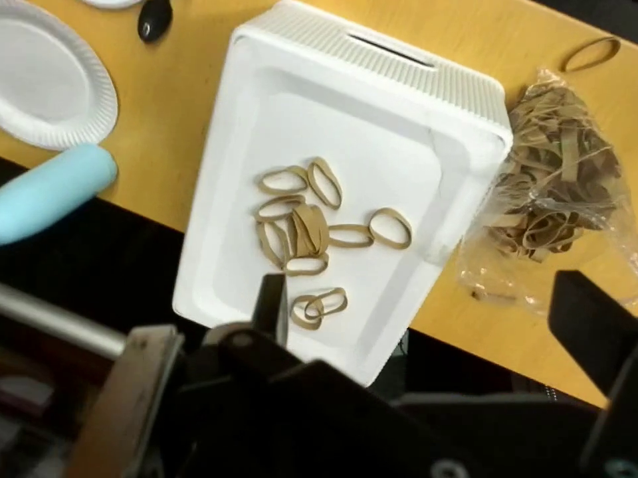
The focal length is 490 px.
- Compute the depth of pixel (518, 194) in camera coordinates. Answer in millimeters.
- About 446 millimeters.
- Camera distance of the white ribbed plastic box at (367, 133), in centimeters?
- About 44.6 centimeters from the camera.
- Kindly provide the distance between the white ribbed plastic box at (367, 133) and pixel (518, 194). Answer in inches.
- About 5.9 inches, straight-line.
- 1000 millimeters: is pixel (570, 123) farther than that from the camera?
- no
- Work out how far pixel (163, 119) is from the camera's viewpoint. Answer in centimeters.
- 65.5 centimeters.
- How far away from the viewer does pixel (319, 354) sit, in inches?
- Close to 23.2 inches.
